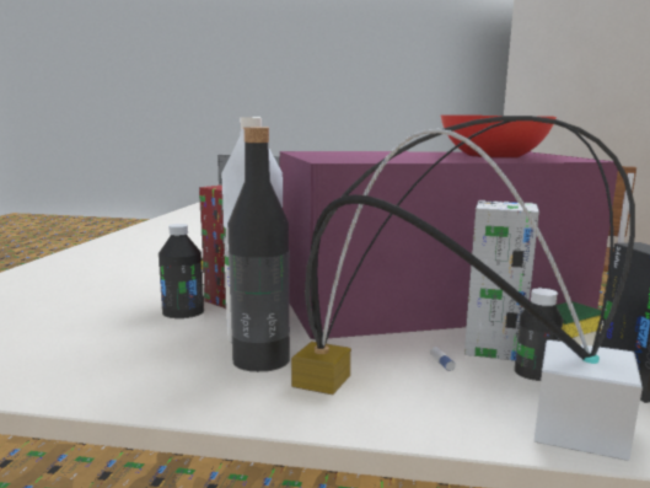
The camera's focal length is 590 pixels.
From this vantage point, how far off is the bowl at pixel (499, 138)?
930 mm
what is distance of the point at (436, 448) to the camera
574 mm
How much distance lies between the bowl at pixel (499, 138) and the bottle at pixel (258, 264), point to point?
452 mm
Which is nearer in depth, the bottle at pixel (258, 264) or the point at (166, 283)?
The bottle at pixel (258, 264)
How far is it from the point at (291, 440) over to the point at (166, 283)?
433 mm
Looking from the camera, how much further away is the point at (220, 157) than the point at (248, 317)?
1657 mm
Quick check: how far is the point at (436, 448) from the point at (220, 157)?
1967 mm
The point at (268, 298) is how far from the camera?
730 mm
